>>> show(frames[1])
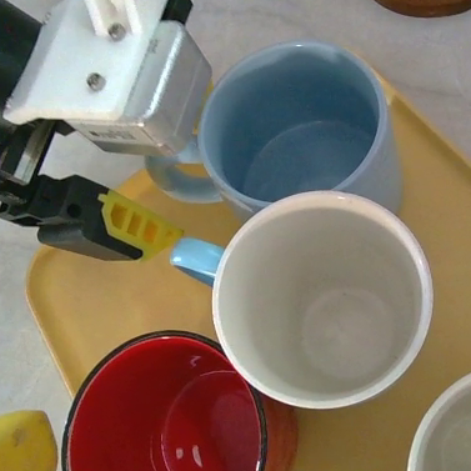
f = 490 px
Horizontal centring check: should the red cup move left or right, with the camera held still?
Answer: right
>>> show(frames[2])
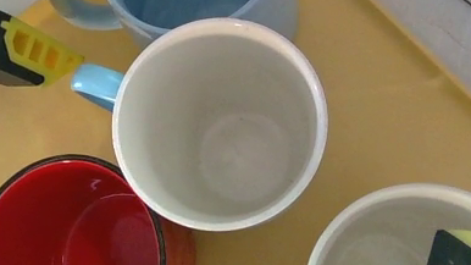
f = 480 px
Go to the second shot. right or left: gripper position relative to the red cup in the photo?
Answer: right
